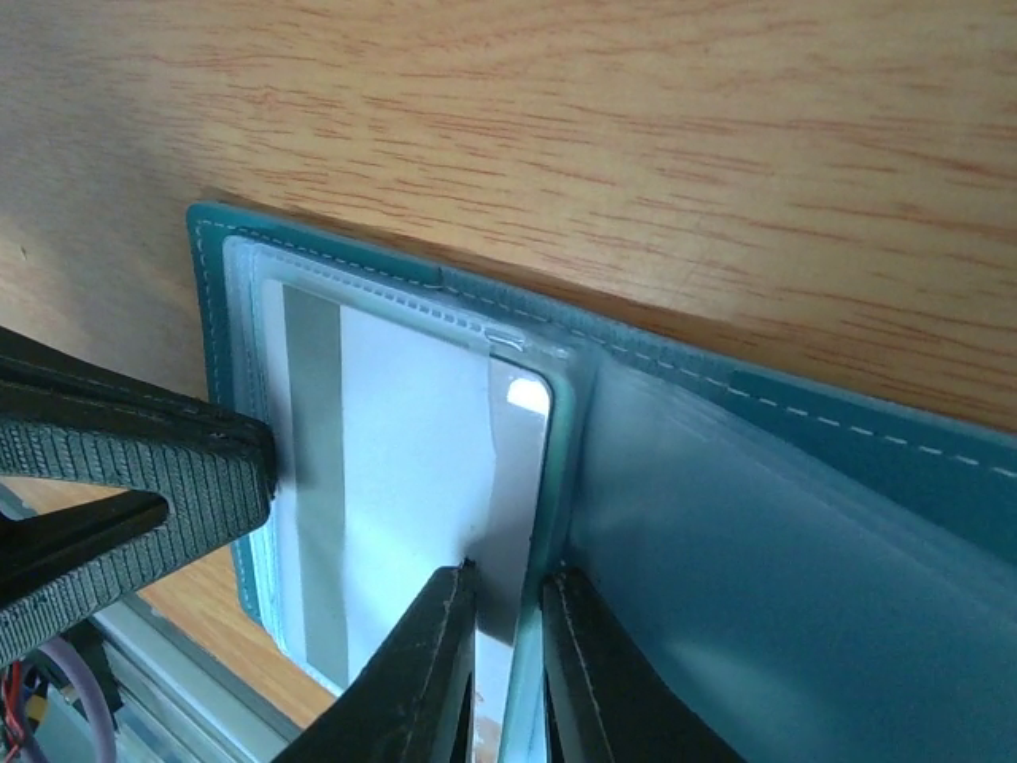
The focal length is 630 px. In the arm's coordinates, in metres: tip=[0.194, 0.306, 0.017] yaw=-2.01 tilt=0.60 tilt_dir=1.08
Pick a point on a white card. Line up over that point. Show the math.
White card: at (413, 461)
Going straight down, the gripper lands at: (507, 598)
Error right in the image ~ -0.017 m
Error up in the image ~ 0.020 m
Image right, in the arm's axes = (cos(yaw), sin(yaw)) = (cos(-2.01), sin(-2.01)) = (-0.425, -0.905)
Image up, in the arm's axes = (-sin(yaw), cos(yaw)) = (0.905, -0.425)
Move = error right * image right + error up * image up = -0.017 * (-0.425, -0.905) + 0.020 * (0.905, -0.425) = (0.025, 0.007) m
Goal = tip + move = (0.194, 0.306) + (0.025, 0.007) = (0.219, 0.313) m
Length of the move = sqrt(0.025**2 + 0.007**2) = 0.026 m
Already lined up (within 0.02 m)? 0.026 >= 0.02, so no
